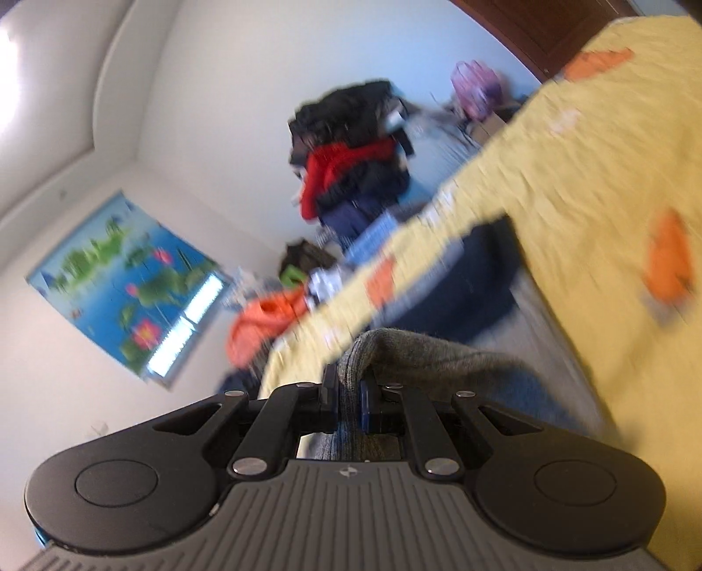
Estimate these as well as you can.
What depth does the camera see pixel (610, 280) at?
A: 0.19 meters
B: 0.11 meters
A: 0.19 meters

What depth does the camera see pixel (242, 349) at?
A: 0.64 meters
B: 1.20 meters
B: 1.20 meters

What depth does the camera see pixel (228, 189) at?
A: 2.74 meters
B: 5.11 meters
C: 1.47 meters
A: 2.74 meters

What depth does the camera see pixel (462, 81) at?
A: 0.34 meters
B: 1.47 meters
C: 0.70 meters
B: 1.47 meters

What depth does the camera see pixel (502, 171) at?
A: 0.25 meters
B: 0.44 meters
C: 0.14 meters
B: 0.44 meters

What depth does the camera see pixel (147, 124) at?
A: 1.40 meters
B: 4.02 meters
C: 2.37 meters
C: 2.37 meters

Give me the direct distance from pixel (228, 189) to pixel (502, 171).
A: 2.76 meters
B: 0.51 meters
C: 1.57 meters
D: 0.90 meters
A: 2.76 meters

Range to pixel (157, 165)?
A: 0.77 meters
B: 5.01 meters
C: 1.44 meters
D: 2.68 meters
D: 2.68 meters

